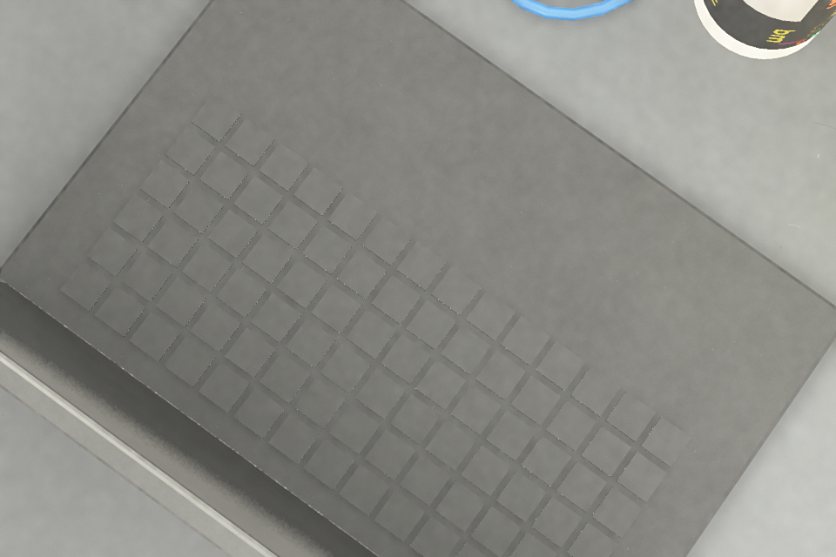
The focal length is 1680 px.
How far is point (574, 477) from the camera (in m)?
0.74
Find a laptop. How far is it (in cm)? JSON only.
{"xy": [394, 305], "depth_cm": 74.5}
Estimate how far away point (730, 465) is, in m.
0.74
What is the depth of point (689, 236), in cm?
75.6
